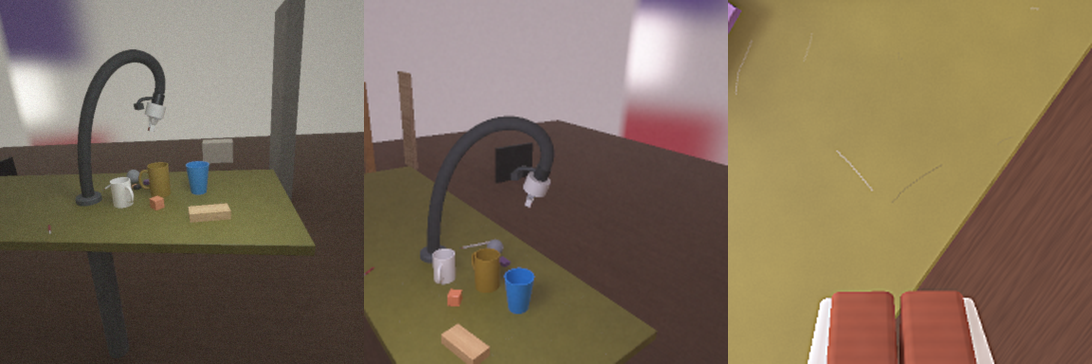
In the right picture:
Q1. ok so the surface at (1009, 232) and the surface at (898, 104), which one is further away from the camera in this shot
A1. Probably the surface at (1009, 232).

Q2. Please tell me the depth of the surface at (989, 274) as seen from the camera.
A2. 41.8in from the camera.

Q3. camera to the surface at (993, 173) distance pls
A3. I'd say 11.5in.

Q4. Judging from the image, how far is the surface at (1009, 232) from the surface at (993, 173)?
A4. The distance is about 30.6in.

